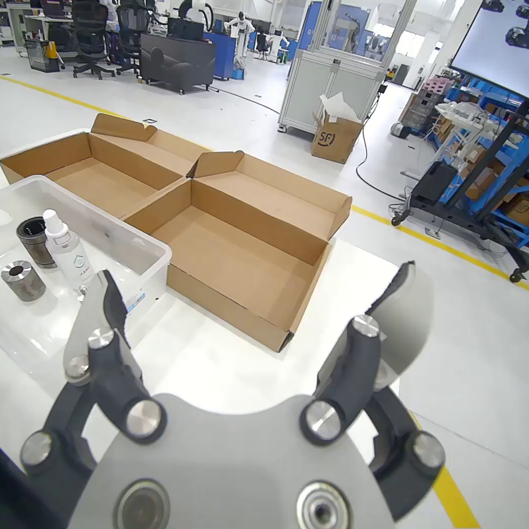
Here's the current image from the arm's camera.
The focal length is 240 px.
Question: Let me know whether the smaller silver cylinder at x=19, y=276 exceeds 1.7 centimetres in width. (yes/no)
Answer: yes

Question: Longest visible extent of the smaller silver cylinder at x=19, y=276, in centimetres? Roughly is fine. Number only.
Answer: 6

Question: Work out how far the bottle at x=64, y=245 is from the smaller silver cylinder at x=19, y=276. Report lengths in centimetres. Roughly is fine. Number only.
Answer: 9

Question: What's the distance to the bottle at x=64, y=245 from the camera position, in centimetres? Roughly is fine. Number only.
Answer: 30

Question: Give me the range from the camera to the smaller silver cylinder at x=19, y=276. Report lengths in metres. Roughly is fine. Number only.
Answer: 0.31

